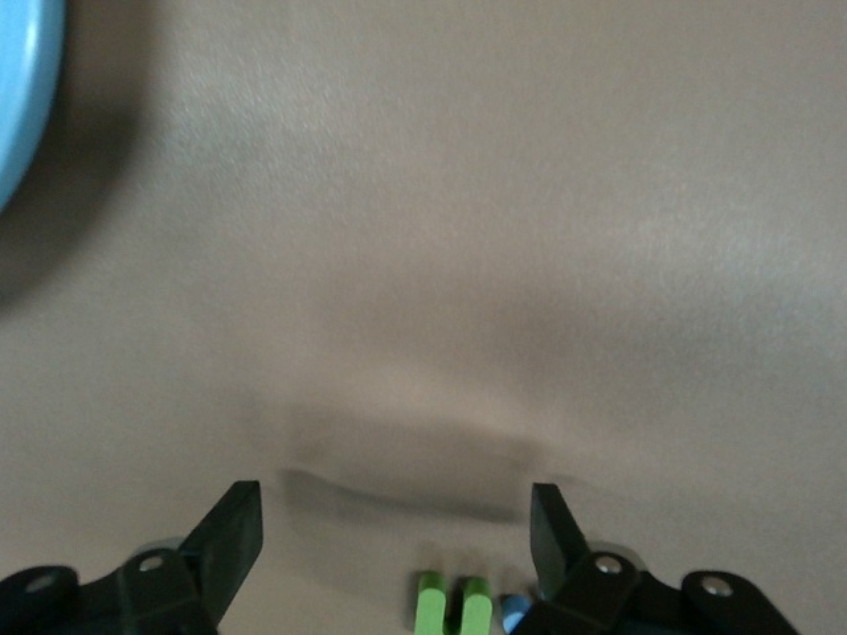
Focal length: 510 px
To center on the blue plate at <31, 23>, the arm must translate left.
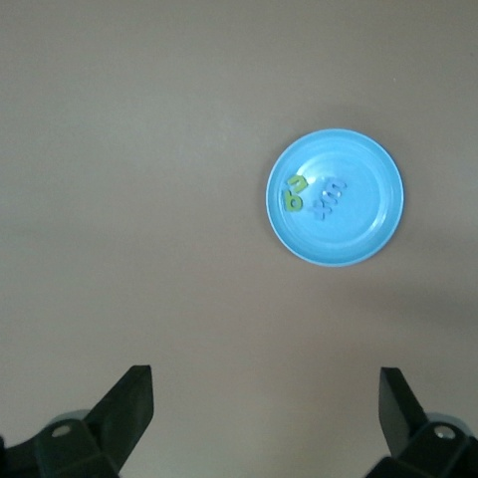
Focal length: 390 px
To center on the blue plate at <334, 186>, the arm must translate right.
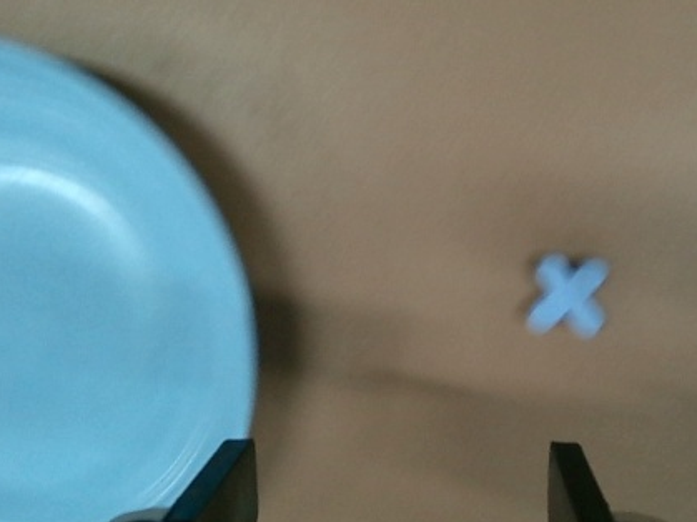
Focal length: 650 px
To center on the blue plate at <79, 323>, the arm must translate left.
